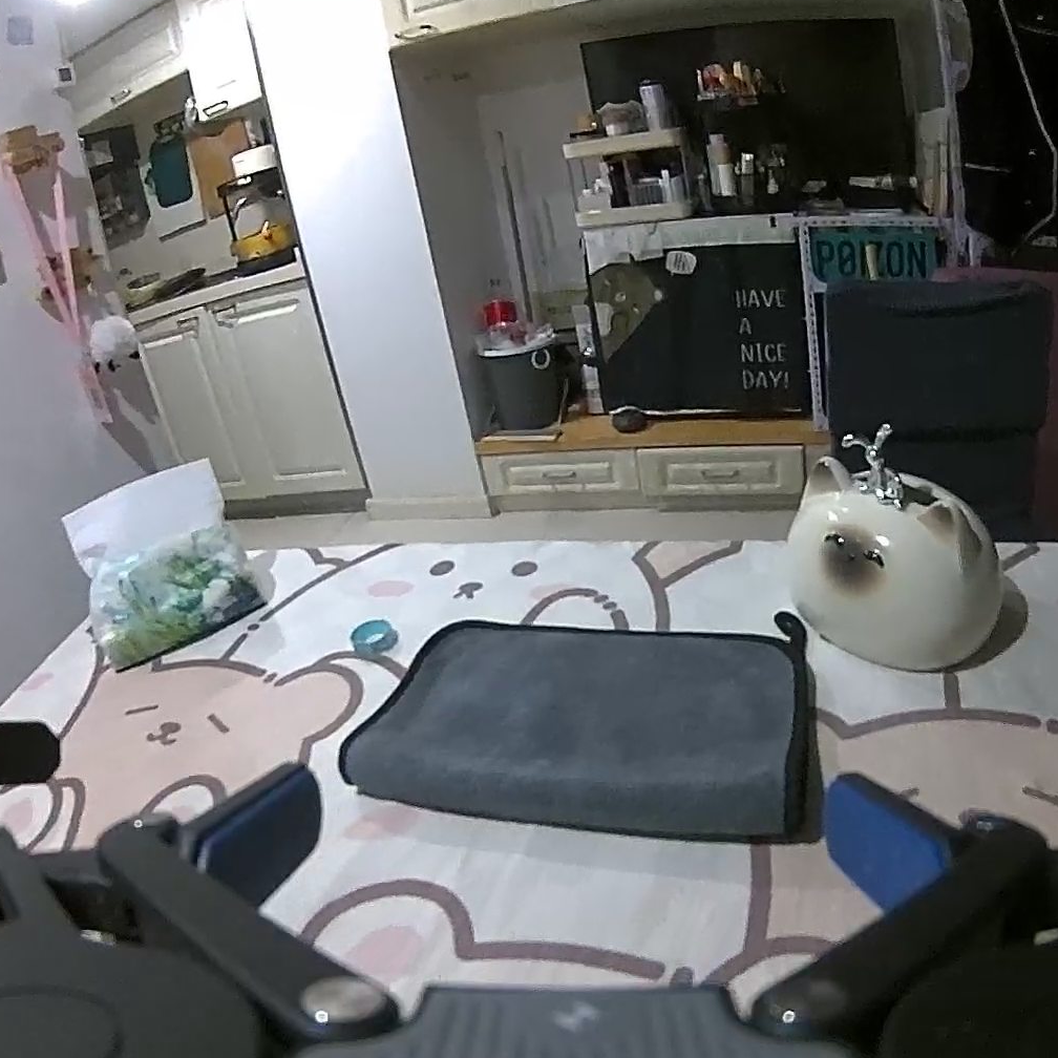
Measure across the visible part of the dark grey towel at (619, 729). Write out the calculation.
Actual span: about 30.7 cm
Endpoints: (352, 735), (811, 725)
Span in the image = sqrt((811 - 352)^2 + (735 - 725)^2) = 459 px
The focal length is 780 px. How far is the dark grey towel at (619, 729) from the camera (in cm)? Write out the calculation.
Distance = focal length * actual span / span in the image = 780 * 30.7 / 459 = 52.2 cm
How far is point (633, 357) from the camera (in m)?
2.214
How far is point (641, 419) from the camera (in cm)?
228.0
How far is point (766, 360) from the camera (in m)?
2.090
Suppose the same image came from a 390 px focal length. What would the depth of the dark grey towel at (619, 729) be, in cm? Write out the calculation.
Distance = focal length * actual span / span in the image = 390 * 30.7 / 459 = 26.1 cm
